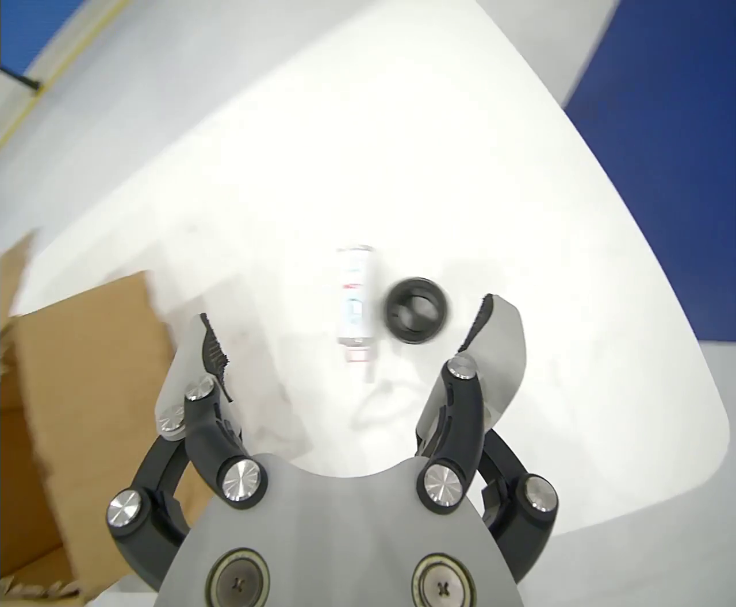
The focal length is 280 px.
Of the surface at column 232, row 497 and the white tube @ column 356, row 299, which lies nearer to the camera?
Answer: the surface at column 232, row 497
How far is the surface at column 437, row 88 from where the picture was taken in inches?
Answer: 11.3 inches
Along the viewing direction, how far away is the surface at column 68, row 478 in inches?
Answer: 7.3 inches
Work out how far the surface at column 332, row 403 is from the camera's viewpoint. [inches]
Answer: 11.5 inches
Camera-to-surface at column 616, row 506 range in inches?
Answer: 8.2 inches
